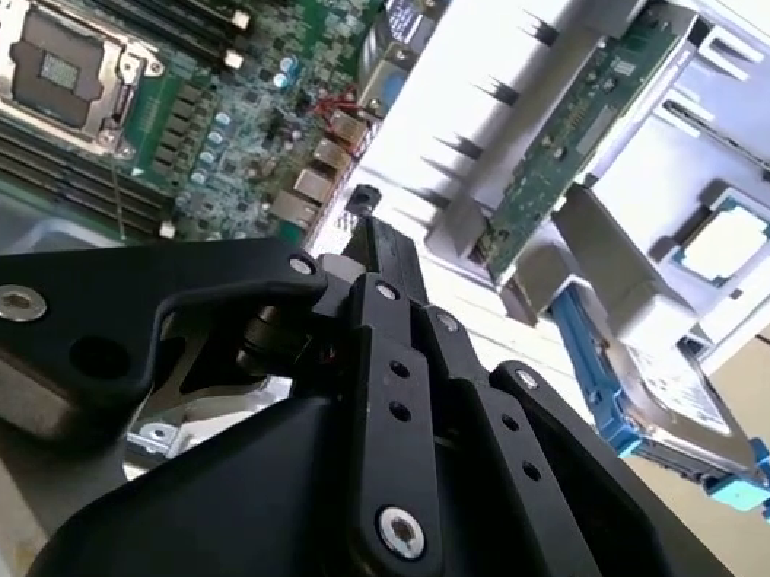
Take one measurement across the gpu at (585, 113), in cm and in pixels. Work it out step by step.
True size ≈ 15.4 cm
Edge pixels: (480, 254), (663, 11)
Apparent size = √((663 − 480)² + (254 − 11)²) = 304 px
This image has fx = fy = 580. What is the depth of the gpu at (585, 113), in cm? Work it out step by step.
Depth = focal length × true size ÷ apparent size = 580 × 15.4 ÷ 304 = 29.4 cm
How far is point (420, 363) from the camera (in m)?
0.10
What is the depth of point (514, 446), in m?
0.09
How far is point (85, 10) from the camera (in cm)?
30.3
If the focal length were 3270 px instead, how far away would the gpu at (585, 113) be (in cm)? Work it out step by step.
Depth = focal length × true size ÷ apparent size = 3270 × 15.4 ÷ 304 = 165.7 cm
